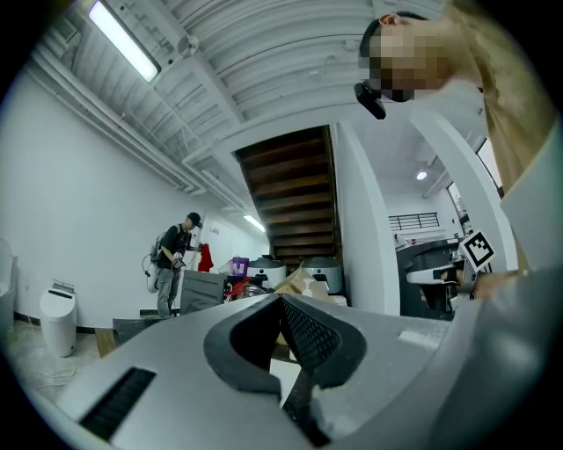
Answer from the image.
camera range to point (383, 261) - 2.1 ft
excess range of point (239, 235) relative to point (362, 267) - 9.3 ft
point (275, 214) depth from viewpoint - 8.0 ft
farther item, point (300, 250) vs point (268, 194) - point (300, 250)
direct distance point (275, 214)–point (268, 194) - 1.4 ft
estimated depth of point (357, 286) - 4.3 ft
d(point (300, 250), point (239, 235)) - 6.7 ft
